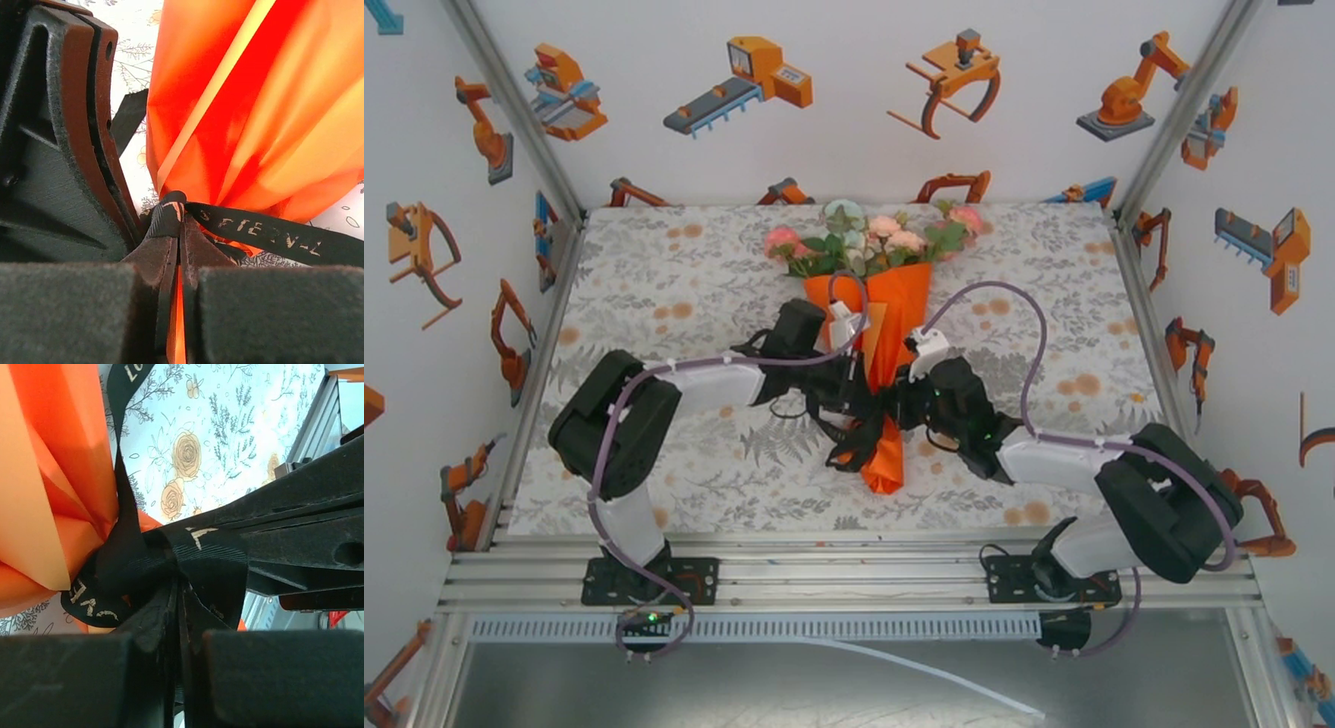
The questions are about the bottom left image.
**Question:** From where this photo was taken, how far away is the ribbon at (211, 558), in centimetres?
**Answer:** 10.3 cm.

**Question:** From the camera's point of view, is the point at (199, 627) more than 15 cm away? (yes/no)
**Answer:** No.

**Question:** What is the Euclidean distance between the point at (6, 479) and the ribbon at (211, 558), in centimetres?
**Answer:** 6.6 cm.

